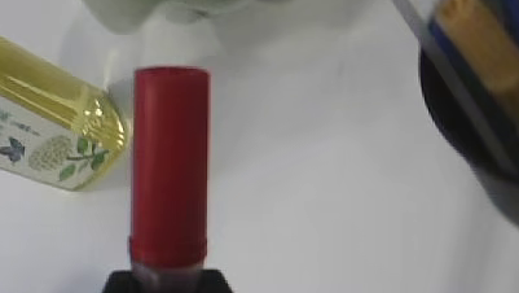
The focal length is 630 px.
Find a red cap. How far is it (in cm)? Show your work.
Pixel: (170, 95)
Edge pixels: (167, 268), (171, 68)
Apparent span = √((171 - 167)² + (268 - 68)²) = 200 px
Actual span ≈ 3.2 cm
Distance from the camera = focal length × actual span / apparent span = 630 × 3.2 / 200 = 10.1 cm
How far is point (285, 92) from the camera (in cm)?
34.6
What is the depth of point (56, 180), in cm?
38.9
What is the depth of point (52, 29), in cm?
47.0
